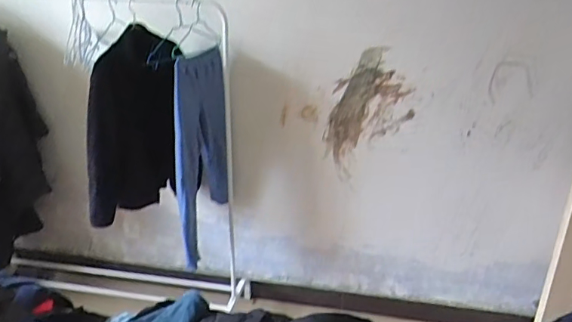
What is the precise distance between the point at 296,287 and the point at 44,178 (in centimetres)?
124.4

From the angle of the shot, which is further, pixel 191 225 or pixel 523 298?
pixel 523 298

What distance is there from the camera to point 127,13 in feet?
5.690

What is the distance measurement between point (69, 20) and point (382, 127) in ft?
4.104

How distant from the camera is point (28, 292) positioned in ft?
4.581

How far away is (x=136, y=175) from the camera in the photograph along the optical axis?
197.9 cm

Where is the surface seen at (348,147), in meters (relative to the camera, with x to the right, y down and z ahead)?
(0.263, -0.056, 2.120)

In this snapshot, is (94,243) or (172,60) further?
(94,243)

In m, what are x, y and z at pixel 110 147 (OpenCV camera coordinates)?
(-0.646, -0.049, 1.847)

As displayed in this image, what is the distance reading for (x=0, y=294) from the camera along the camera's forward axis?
1.316m

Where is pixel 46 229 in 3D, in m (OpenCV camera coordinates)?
(-1.137, 0.324, 2.379)

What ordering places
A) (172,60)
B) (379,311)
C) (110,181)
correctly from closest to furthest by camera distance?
1. (172,60)
2. (110,181)
3. (379,311)

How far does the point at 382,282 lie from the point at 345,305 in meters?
0.202

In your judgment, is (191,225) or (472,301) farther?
(472,301)

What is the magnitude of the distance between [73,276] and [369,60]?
1669mm

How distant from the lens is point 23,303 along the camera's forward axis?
135.9 cm

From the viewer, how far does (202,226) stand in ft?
7.291

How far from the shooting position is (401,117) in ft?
6.750

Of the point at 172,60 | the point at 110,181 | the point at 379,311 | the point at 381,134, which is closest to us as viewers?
the point at 172,60

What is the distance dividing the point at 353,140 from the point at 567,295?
100.2cm

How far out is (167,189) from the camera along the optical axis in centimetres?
208.3

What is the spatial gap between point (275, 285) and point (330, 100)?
93.1cm

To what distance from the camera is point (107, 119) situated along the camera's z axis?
177.6 centimetres
